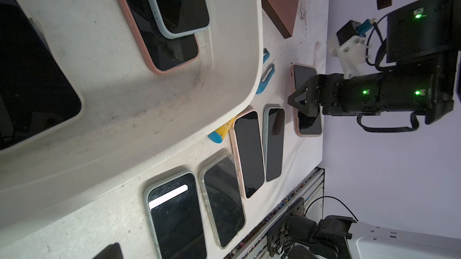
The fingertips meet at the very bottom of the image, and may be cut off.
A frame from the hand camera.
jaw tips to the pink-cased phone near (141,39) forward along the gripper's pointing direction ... 0.152 m
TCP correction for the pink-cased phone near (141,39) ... 0.069 m to the left; 0.105 m up
